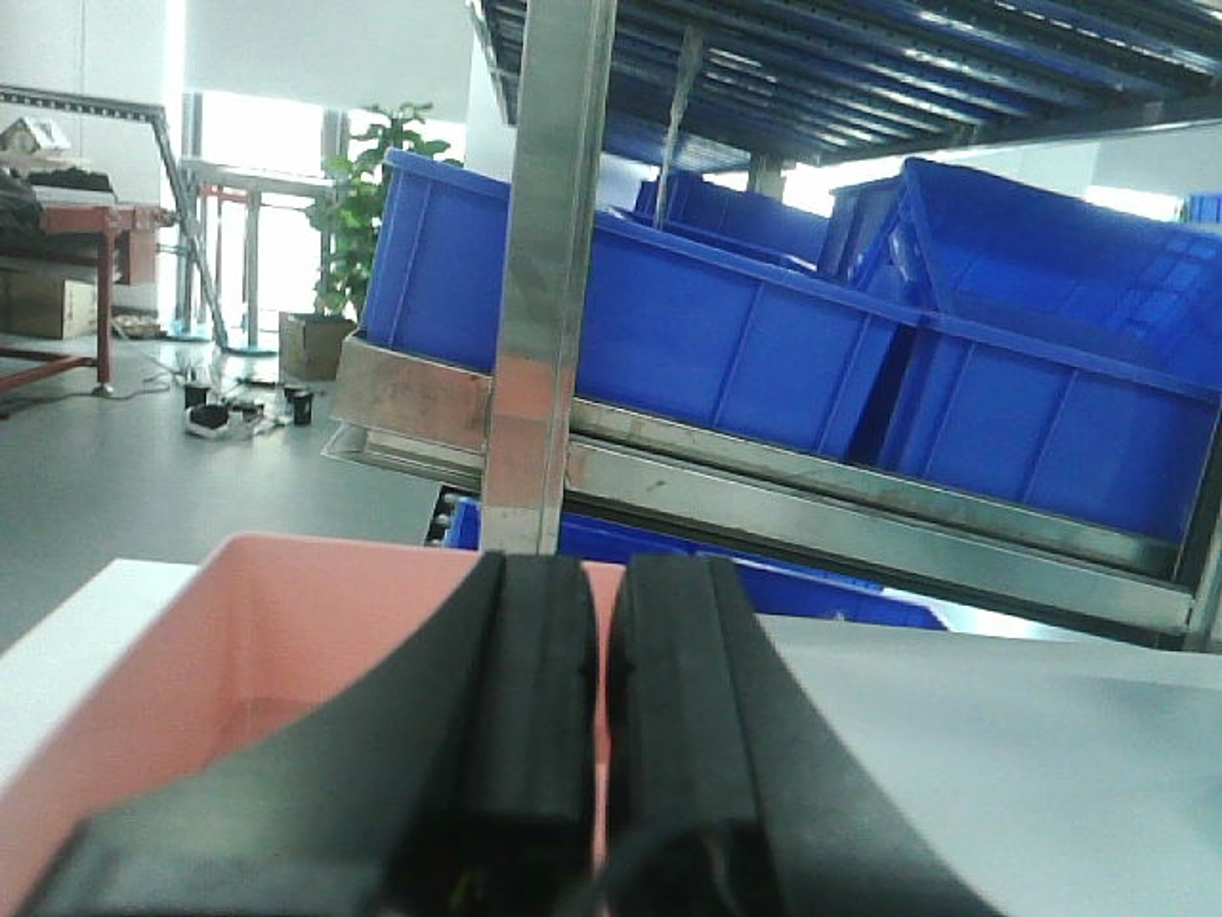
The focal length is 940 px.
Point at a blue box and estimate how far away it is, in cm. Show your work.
Location: (1028, 421)
Endpoints: (901, 388), (1202, 468)
Size in the image = √((1202 - 901)² + (468 - 388)²) = 311 px
Physical size ≈ 29.2 cm
Distance = focal length · physical size / size in the image = 940 · 29.2 / 311 = 88.3 cm
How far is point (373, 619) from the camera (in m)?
0.492
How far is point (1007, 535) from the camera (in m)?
0.845
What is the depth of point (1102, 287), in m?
1.124
